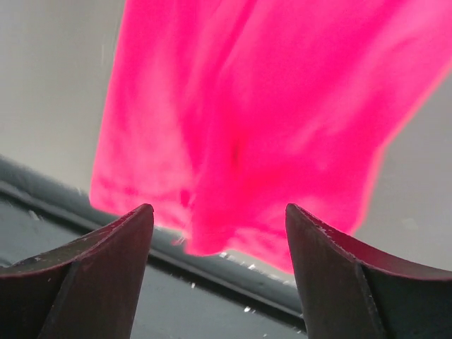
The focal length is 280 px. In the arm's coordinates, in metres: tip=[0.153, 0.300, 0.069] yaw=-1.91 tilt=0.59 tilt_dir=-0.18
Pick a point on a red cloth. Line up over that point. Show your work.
Red cloth: pixel (250, 107)
Spot straight below the gripper: (227, 179)
Gap right in the picture ≈ 0.015 m
Gap up in the picture ≈ 0.050 m
Picture right, in the arm's axes = (cos(yaw), sin(yaw)) = (cos(-1.91), sin(-1.91)) = (-0.333, -0.943)
Picture up, in the arm's axes = (-sin(yaw), cos(yaw)) = (0.943, -0.333)
Move = gap right × picture right + gap up × picture up = 0.015 × (-0.333, -0.943) + 0.050 × (0.943, -0.333) = (0.042, -0.031) m
Target = tip + move = (0.153, 0.300) + (0.042, -0.031) = (0.195, 0.269) m
Distance to move = √(0.042² + (-0.031)²) = 0.052 m
Already lined up (within 0.02 m)? 0.052 ≥ 0.02, so no
